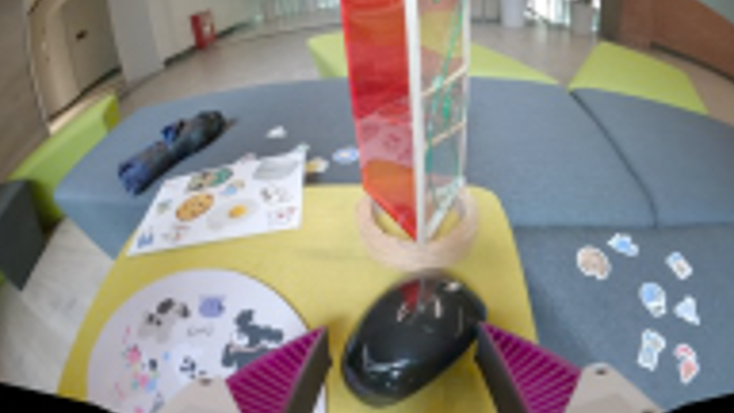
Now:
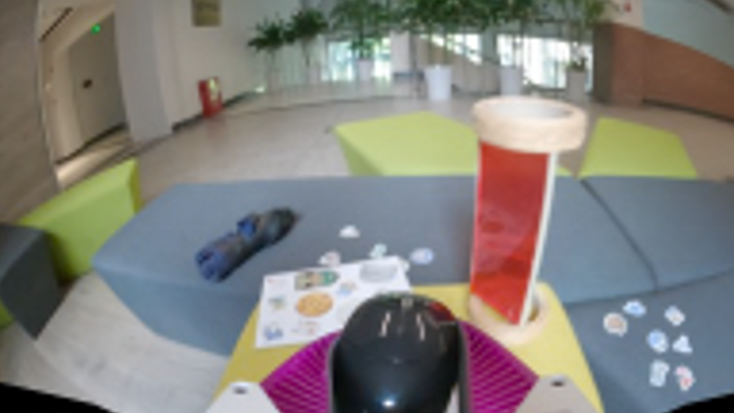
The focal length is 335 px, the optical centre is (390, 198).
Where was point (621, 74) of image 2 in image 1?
[630, 14]
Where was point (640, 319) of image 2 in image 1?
[630, 261]
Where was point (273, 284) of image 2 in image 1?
[168, 189]
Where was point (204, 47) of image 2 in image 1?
out of view
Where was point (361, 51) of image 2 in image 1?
out of view
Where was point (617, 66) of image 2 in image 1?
[626, 6]
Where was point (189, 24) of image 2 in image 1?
out of view
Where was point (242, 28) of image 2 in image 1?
out of view
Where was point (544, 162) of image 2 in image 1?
out of view
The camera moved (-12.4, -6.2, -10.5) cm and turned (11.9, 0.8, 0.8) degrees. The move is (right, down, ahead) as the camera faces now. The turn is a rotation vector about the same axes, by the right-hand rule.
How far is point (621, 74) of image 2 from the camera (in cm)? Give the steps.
Same point in image 1: (630, 14)
Lens distortion: too large to triangulate
Estimated depth: about 349.1 cm
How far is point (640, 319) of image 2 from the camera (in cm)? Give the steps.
Same point in image 1: (630, 261)
Lens distortion: too large to triangulate
Estimated depth: about 37.3 cm
